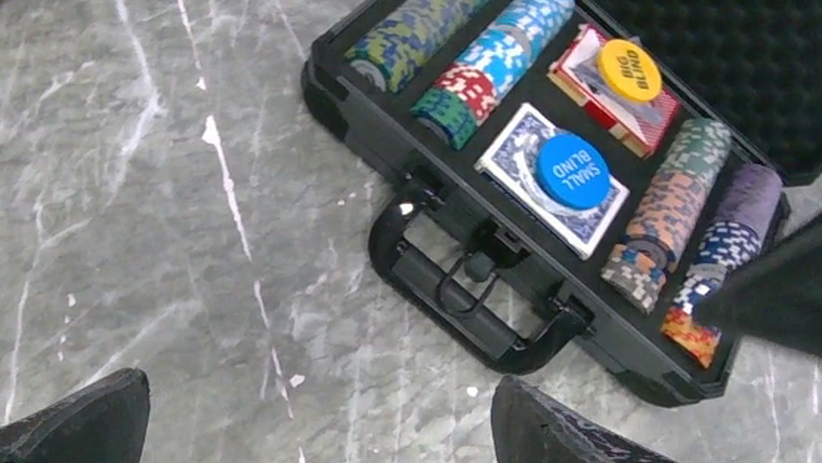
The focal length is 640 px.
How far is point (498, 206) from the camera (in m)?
0.384
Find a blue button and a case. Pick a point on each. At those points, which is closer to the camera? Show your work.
Blue button: pixel (572, 173), depth ≈ 38.3 cm
Case: pixel (790, 36), depth ≈ 47.9 cm
Comparison: 38.3 < 47.9
Closer: blue button
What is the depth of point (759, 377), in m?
0.483
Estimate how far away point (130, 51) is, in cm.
39.9
